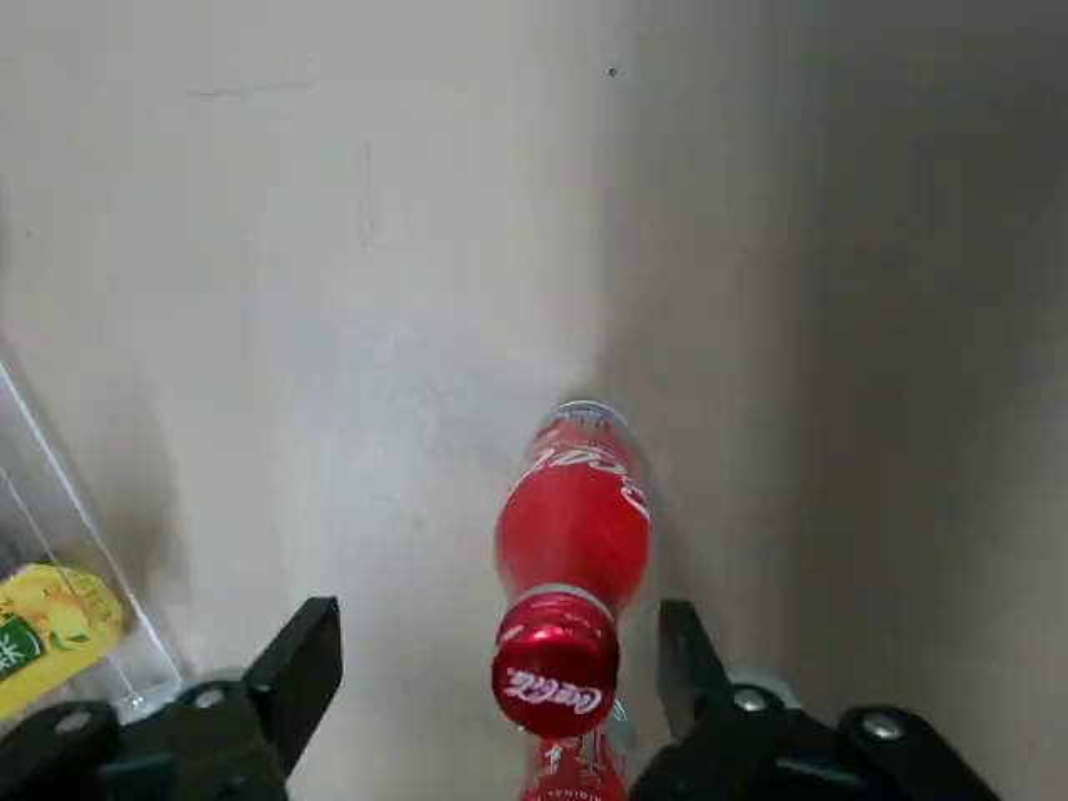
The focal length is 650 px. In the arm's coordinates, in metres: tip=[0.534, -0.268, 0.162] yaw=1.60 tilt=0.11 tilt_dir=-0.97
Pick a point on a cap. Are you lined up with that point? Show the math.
Cap: pixel (554, 671)
Where the gripper would land: (502, 619)
Error right in the picture ≈ 0.014 m
Error up in the picture ≈ -0.002 m
Picture right, in the arm's axes = (cos(yaw), sin(yaw)) = (cos(1.60), sin(1.60)) = (-0.029, 1.000)
Picture up, in the arm's axes = (-sin(yaw), cos(yaw)) = (-1.000, -0.029)
Move = error right · picture right + error up · picture up = 0.014 · (-0.029, 1.000) + (-0.002) · (-1.000, -0.029) = (0.002, 0.014) m
New position = tip + move = (0.534, -0.268) + (0.002, 0.014) = (0.536, -0.254) m
Length of the move = √(0.002² + 0.014²) = 0.014 m
Lined up (within 0.02 m)? 0.014 < 0.02, so yes
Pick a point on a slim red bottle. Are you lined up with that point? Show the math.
Slim red bottle: pixel (573, 524)
Where the gripper would land: (502, 619)
Error right in the picture ≈ 0.015 m
Error up in the picture ≈ 0.014 m
Picture right, in the arm's axes = (cos(yaw), sin(yaw)) = (cos(1.60), sin(1.60)) = (-0.029, 1.000)
Picture up, in the arm's axes = (-sin(yaw), cos(yaw)) = (-1.000, -0.029)
Move = error right · picture right + error up · picture up = 0.015 · (-0.029, 1.000) + 0.014 · (-1.000, -0.029) = (-0.014, 0.015) m
New position = tip + move = (0.534, -0.268) + (-0.014, 0.015) = (0.520, -0.253) m
Length of the move = √((-0.014)² + 0.015²) = 0.021 m
Lined up (within 0.02 m)? 0.021 ≥ 0.02, so no
